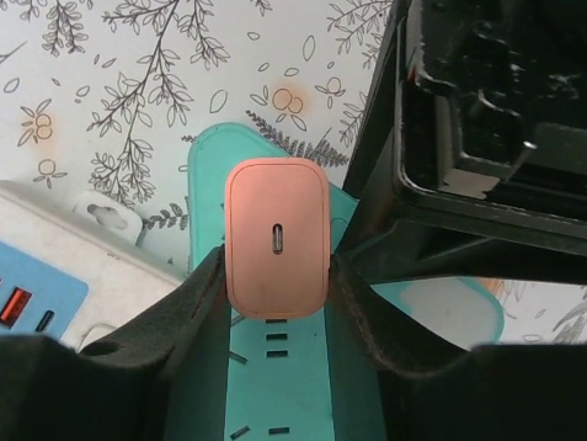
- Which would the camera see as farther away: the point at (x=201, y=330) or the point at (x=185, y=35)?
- the point at (x=185, y=35)
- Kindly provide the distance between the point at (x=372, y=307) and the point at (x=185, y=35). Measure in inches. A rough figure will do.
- 5 in
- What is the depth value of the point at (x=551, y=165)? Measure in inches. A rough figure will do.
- 4 in
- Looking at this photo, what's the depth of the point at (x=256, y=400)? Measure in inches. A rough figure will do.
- 7 in
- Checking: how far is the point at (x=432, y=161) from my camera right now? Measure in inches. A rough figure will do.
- 4 in
